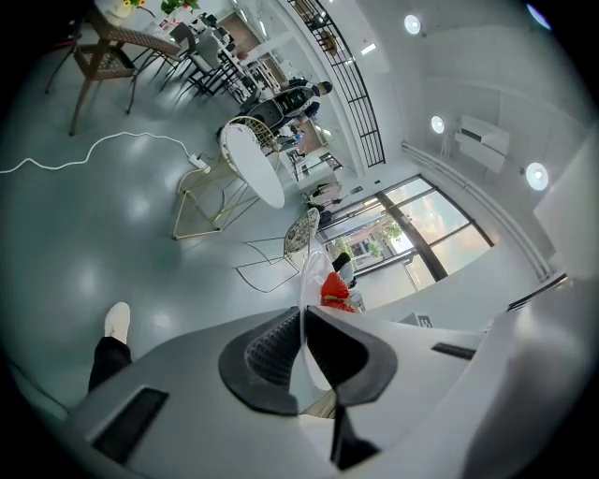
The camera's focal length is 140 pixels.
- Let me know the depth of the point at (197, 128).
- 1.19 metres
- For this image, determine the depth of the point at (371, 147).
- 4.45 metres
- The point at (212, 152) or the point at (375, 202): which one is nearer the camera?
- the point at (212, 152)
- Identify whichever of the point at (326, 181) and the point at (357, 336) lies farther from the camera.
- the point at (326, 181)
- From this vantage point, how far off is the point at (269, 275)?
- 1.48 metres
